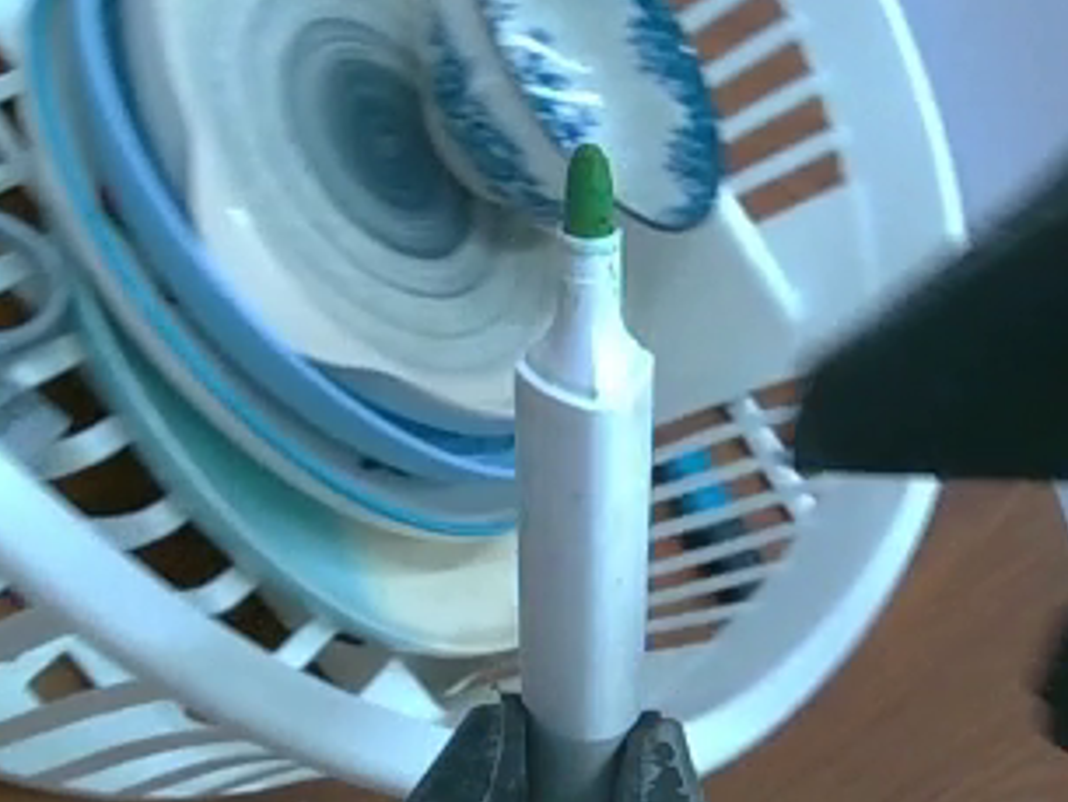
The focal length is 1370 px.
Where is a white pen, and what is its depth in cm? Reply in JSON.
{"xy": [583, 372], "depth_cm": 11.7}
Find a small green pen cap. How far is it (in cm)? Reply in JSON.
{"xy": [593, 222], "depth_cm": 11.4}
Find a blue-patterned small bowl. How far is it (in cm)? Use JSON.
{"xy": [562, 47], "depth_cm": 46.3}
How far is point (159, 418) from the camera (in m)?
0.319
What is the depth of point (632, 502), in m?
0.125
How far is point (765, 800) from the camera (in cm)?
54.9
